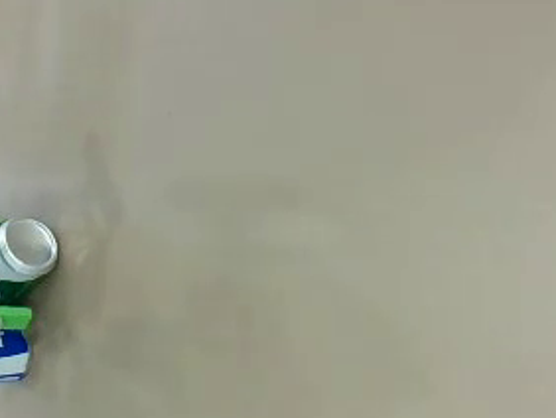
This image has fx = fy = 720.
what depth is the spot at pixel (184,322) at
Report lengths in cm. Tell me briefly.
Roughly 40.9 centimeters.

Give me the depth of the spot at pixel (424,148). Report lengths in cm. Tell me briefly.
31.0 centimeters.

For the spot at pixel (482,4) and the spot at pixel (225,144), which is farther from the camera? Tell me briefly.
The farther one is the spot at pixel (225,144).

